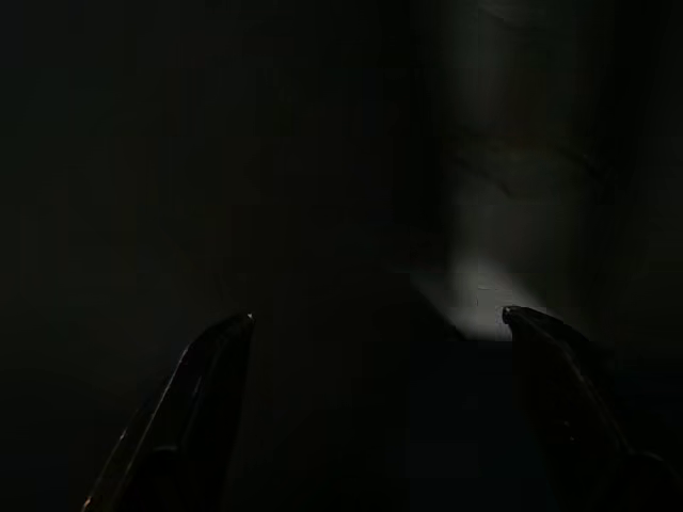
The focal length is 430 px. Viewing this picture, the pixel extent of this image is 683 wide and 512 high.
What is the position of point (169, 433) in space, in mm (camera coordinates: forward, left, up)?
(68, 28, -29)

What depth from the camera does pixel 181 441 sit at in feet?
0.226

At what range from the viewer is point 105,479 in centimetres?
6.2

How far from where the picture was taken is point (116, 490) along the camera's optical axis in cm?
6.1

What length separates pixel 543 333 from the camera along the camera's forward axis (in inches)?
3.53

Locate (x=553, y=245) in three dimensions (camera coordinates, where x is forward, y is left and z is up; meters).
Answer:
(0.851, -0.421, 0.011)

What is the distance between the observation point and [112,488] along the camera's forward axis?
6.1 cm

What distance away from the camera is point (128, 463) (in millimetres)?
63

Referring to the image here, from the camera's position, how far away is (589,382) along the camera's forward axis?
0.241 feet

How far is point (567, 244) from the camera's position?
84.7 cm

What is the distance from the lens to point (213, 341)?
0.090 meters
